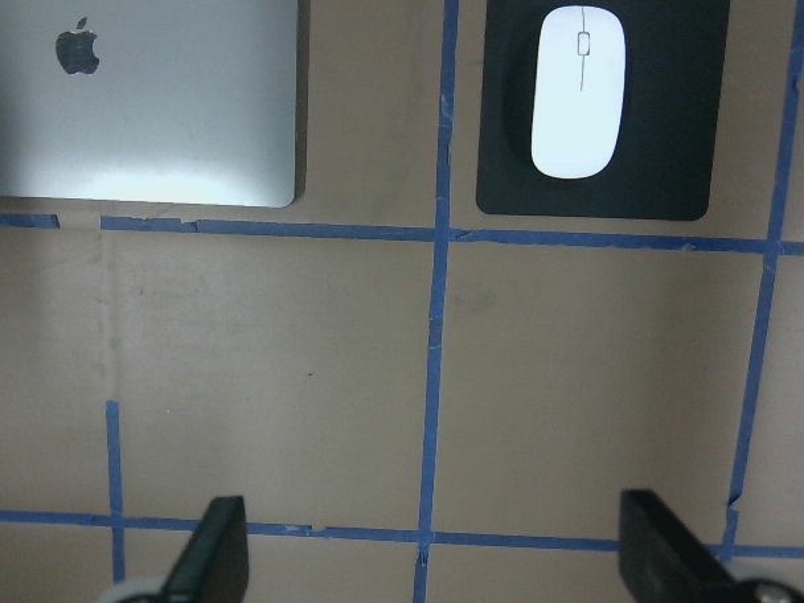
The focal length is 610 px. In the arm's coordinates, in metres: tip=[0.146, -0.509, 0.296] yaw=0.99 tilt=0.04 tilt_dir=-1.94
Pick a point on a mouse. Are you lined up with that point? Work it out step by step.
Mouse: pixel (579, 93)
Going straight down, the gripper lands at: (415, 323)
Gap right in the picture ≈ 0.112 m
Gap up in the picture ≈ 0.158 m
Picture right, in the arm's axes = (cos(yaw), sin(yaw)) = (cos(0.99), sin(0.99)) = (0.549, 0.836)
Picture up, in the arm's axes = (-sin(yaw), cos(yaw)) = (-0.836, 0.549)
Move = gap right × picture right + gap up × picture up = 0.112 × (0.549, 0.836) + 0.158 × (-0.836, 0.549) = (-0.071, 0.180) m
Goal = tip + move = (0.146, -0.509) + (-0.071, 0.180) = (0.075, -0.329) m
Distance to move = √((-0.071)² + 0.180²) = 0.193 m
Lined up (within 0.02 m)? 0.193 ≥ 0.02, so no
